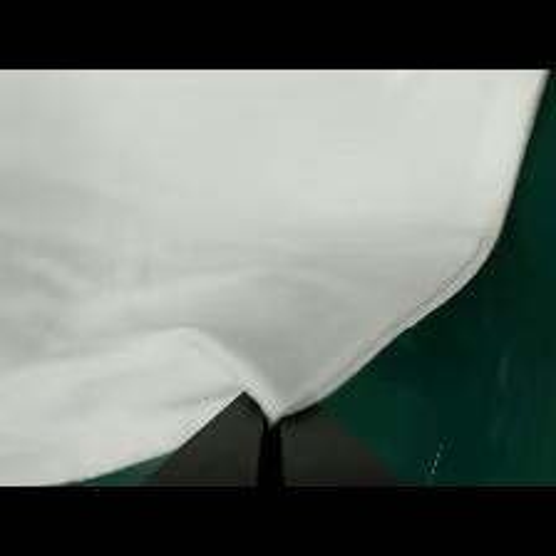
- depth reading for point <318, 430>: 13.1 cm
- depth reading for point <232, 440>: 12.4 cm
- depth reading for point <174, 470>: 11.0 cm
